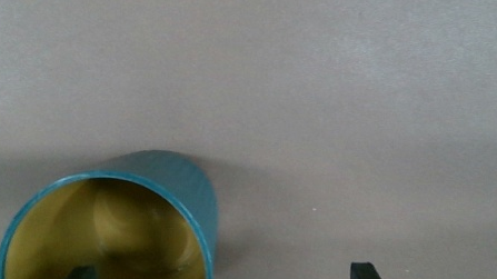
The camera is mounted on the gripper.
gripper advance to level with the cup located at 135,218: 9 centimeters
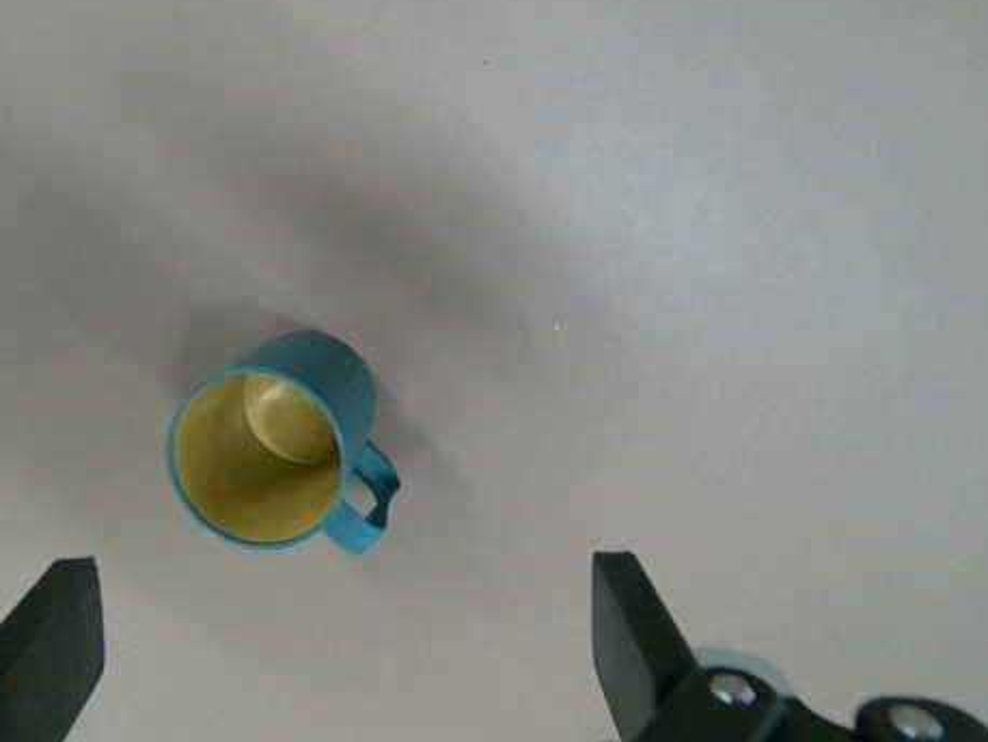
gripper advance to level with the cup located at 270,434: 28 centimeters
